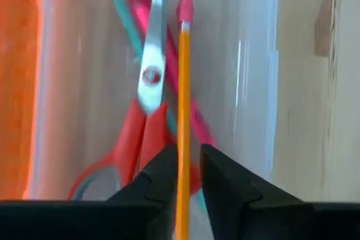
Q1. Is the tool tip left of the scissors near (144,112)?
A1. no

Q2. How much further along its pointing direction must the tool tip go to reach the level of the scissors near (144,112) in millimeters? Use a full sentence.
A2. Along the tool axis, the scissors near (144,112) sit beyond the tool tip by 32 mm.

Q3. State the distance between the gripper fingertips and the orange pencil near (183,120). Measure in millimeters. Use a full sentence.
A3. The orange pencil near (183,120) sits 22 mm from the gripper's fingertips.

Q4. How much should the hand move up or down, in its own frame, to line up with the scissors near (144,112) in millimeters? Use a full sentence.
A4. The up/down move of the end effector in its own frame that lines it up with the scissors near (144,112) is 10 mm up.

